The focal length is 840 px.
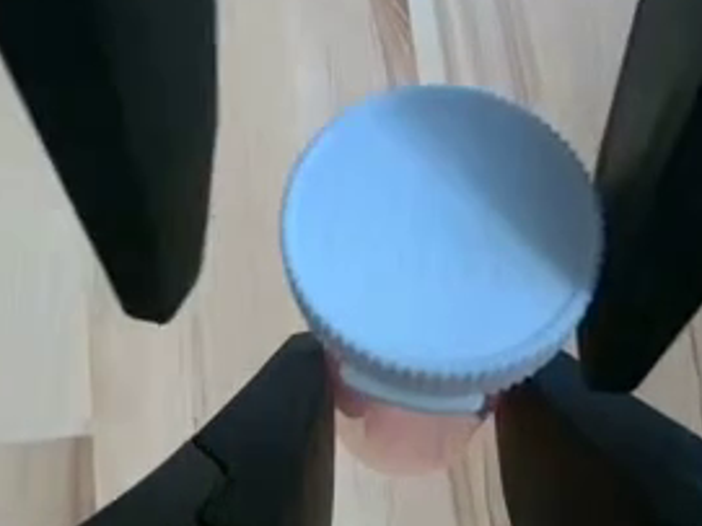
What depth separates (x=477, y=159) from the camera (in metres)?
0.072

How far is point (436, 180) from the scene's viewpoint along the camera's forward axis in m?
0.071

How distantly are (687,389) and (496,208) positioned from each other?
0.206m

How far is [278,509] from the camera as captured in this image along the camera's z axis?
0.064 meters

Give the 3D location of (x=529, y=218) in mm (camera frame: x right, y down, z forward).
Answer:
(15, -4, 70)

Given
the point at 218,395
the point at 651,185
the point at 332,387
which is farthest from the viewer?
the point at 218,395

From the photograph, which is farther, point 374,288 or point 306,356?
point 306,356

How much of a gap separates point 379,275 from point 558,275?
0.57 inches

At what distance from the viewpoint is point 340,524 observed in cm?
27.4

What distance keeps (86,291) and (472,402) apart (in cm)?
26.0

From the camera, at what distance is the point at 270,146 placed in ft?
0.972

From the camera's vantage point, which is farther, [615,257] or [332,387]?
[332,387]

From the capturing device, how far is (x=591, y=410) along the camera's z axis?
8.2 centimetres

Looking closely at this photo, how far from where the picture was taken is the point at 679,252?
2.67 inches

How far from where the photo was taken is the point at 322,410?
3.39 inches

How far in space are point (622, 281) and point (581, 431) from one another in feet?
0.051

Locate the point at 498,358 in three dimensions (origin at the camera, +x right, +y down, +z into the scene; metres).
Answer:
(0.011, 0.007, 0.065)

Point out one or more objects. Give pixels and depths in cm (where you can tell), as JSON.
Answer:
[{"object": "pink medicine bottle", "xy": [407, 434]}, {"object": "white cap", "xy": [441, 234], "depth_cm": 6.9}]
